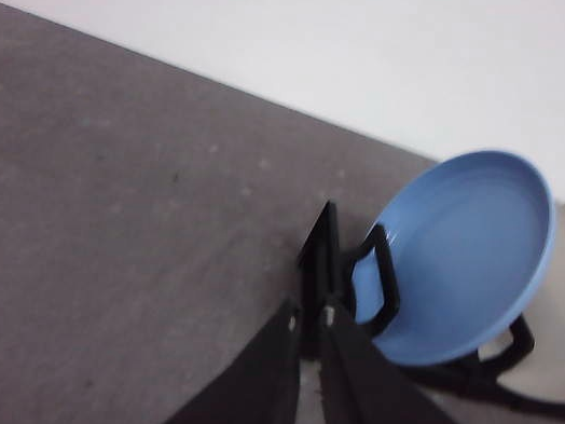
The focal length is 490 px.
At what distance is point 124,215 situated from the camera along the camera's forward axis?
1.496ft

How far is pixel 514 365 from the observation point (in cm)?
40.7

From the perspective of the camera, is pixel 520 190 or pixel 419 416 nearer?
pixel 419 416

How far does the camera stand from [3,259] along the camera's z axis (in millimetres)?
377

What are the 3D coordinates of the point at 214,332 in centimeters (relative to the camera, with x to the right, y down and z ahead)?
(-5.3, 9.4, 39.1)

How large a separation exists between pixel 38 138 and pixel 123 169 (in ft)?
0.278

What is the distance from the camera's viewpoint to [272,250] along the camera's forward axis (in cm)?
49.0

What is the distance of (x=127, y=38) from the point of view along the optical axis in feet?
2.372

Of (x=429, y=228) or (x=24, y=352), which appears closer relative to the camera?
(x=24, y=352)

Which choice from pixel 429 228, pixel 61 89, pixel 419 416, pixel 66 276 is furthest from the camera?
pixel 61 89

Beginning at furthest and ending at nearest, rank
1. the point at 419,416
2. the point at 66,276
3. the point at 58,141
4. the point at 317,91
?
1. the point at 317,91
2. the point at 58,141
3. the point at 66,276
4. the point at 419,416

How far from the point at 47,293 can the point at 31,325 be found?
28 millimetres

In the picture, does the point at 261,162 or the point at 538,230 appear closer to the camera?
the point at 538,230

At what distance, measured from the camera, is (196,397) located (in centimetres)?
8.2

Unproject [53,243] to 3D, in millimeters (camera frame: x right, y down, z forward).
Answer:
(-182, 25, 405)

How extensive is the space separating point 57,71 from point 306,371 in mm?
467

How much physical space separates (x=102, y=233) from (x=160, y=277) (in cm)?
6.5

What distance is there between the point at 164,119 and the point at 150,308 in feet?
0.970

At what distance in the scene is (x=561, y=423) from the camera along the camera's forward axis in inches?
17.56

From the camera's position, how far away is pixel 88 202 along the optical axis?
0.454 meters

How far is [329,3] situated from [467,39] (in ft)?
0.674

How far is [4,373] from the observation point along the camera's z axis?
0.315m

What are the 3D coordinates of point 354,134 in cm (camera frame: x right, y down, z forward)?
(11.6, -12.6, 78.6)
